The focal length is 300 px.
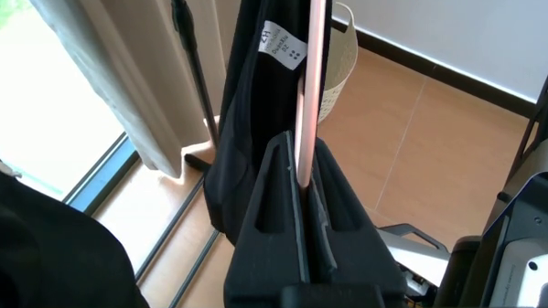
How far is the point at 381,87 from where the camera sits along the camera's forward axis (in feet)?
4.941

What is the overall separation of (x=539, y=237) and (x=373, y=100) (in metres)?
1.223

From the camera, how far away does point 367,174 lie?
1296 millimetres

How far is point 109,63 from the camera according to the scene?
0.697m

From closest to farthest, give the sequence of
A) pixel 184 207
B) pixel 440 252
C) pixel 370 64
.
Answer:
1. pixel 440 252
2. pixel 184 207
3. pixel 370 64

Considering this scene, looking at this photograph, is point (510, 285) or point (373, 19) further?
point (373, 19)

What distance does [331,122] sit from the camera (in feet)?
4.592

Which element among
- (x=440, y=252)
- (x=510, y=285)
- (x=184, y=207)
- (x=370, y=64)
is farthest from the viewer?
(x=370, y=64)

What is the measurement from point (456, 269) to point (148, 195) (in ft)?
3.602

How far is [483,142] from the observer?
4.581 feet

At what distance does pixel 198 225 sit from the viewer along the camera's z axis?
1.158 metres

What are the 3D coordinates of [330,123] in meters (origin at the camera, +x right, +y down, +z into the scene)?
(0.267, -0.142, 1.394)

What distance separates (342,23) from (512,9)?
0.720 metres

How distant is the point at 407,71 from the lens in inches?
61.45

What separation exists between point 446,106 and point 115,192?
5.146ft

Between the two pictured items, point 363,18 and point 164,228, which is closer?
point 164,228

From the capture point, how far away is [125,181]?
3.989 ft

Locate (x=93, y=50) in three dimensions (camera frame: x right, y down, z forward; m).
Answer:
(-0.394, -0.227, 0.654)

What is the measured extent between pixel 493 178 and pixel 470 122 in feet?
0.949

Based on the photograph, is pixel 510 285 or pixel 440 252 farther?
pixel 440 252

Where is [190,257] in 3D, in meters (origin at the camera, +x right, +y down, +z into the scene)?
(-0.305, 0.381, 1.102)

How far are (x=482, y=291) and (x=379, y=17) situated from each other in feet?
4.773

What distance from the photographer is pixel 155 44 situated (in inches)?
32.24
